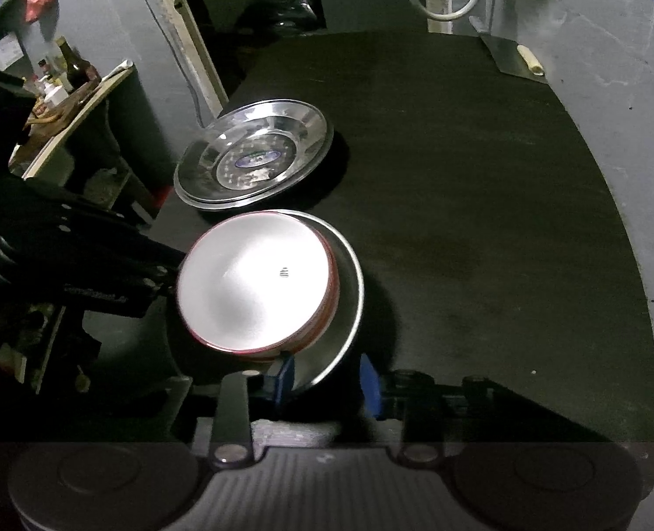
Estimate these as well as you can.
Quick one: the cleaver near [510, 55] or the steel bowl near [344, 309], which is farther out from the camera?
the cleaver

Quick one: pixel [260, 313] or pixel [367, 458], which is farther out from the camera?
pixel [260, 313]

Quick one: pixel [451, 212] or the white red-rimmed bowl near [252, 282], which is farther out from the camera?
pixel [451, 212]

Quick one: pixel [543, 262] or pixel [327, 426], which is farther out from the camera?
pixel [543, 262]

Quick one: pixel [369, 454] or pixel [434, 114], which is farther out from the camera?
pixel [434, 114]

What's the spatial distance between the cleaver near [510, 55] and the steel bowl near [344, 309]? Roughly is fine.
54cm

